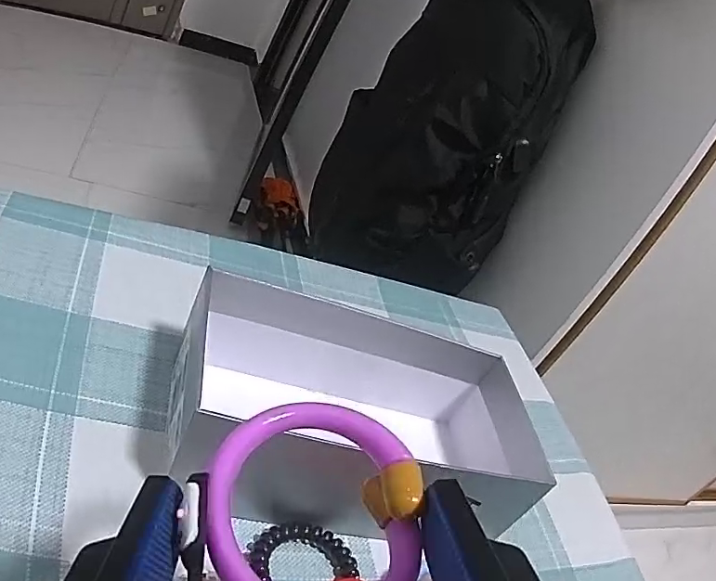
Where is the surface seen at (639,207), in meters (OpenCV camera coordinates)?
(0.276, -0.086, 0.510)

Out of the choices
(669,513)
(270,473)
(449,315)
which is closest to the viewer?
(270,473)

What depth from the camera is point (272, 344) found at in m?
0.303

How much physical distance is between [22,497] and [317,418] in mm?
149

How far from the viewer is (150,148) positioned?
4.594 ft

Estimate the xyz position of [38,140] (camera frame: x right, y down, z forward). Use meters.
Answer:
(-0.755, -0.384, 1.197)

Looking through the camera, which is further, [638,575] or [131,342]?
[638,575]

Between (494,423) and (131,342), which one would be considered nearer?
(131,342)

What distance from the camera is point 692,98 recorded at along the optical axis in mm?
466

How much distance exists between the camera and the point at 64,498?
0.656 ft

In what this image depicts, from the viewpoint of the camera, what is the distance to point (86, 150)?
1253 mm

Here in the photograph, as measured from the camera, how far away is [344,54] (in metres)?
1.319

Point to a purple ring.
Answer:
[313, 519]

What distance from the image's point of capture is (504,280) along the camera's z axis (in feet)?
2.185

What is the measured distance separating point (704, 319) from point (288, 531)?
61.9cm

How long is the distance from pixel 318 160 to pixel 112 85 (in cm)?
82.3

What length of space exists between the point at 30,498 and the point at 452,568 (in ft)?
0.600

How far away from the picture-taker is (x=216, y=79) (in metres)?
2.075
